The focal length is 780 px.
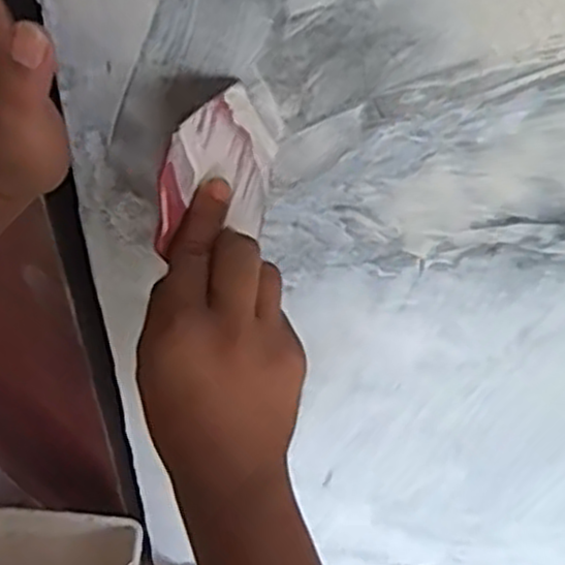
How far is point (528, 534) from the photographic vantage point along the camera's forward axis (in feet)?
2.983

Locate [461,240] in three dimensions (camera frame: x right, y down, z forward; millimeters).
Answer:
(115, -26, 513)

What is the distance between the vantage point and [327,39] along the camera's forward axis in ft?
1.320

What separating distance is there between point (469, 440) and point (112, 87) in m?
0.482

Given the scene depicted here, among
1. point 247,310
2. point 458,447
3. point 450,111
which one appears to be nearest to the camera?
point 247,310

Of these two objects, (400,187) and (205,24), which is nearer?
(205,24)

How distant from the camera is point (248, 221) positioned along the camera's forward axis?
0.450 metres

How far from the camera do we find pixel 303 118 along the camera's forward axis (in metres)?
0.442

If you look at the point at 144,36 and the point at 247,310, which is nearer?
the point at 247,310

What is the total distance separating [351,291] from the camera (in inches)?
22.36

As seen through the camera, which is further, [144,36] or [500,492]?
[500,492]

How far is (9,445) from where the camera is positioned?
1.315 meters

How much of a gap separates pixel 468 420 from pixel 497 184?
11.92 inches

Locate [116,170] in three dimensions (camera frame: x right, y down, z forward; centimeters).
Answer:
(-10.2, -6.7, 48.4)

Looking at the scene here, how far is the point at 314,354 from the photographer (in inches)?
24.61

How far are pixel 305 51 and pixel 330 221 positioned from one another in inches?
5.00

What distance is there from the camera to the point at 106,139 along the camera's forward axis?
0.464 meters

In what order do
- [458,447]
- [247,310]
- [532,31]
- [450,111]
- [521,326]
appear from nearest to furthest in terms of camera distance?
1. [247,310]
2. [532,31]
3. [450,111]
4. [521,326]
5. [458,447]

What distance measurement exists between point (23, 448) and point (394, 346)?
0.893m

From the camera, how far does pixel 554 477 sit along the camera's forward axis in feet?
2.575

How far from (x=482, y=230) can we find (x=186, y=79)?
0.683 ft

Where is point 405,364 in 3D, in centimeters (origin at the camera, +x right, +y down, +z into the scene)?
(10.1, 6.8, 64.1)

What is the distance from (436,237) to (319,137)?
4.40 inches
